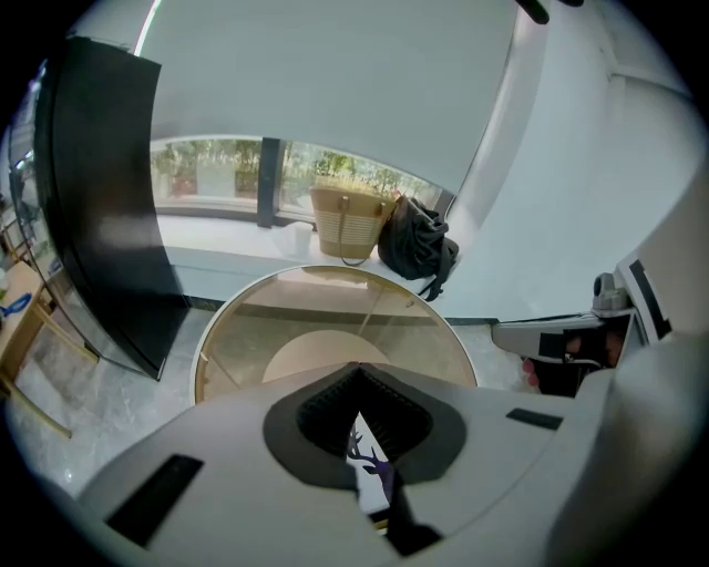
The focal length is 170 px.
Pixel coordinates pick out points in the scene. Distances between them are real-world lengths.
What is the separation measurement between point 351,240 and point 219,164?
0.825 m

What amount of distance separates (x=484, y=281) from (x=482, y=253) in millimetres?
245

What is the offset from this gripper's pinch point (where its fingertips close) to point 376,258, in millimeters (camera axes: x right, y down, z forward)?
(82, -161, 654)

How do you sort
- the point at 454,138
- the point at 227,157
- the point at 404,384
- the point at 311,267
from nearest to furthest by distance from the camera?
the point at 404,384
the point at 311,267
the point at 454,138
the point at 227,157

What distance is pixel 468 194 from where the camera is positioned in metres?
0.675

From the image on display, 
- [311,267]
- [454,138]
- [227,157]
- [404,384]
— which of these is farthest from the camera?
[227,157]

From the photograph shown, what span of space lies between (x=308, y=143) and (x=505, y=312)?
1799 mm

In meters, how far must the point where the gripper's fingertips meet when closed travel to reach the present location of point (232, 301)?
0.318

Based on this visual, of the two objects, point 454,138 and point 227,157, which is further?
point 227,157

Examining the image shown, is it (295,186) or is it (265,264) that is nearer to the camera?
(265,264)

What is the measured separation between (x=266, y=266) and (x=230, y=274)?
161 mm

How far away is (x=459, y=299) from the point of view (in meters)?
0.914

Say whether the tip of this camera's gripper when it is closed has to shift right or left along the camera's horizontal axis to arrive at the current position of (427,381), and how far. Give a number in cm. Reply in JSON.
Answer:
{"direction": "right", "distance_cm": 3.0}

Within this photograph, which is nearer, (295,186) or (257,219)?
(257,219)

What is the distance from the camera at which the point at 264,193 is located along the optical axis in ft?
1.999

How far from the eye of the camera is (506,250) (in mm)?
715

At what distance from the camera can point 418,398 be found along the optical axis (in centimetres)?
6.4

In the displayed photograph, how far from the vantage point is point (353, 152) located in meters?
0.537

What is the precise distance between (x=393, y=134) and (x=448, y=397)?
0.769 meters

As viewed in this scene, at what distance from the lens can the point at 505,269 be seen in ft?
2.645

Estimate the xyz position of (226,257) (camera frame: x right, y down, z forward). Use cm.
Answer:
(-47.3, -8.8, 51.5)

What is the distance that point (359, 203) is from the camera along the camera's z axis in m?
0.564

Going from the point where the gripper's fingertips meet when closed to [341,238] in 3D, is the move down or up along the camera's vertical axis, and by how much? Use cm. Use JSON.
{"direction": "up", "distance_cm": 21.7}

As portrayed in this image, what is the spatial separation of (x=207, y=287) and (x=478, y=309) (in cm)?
159.8

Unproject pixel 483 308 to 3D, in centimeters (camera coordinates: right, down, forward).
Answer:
(93.4, 19.8, 105.0)

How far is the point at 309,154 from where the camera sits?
2.257ft

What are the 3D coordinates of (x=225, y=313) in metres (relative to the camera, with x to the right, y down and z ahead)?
(-0.255, 0.063, 0.273)
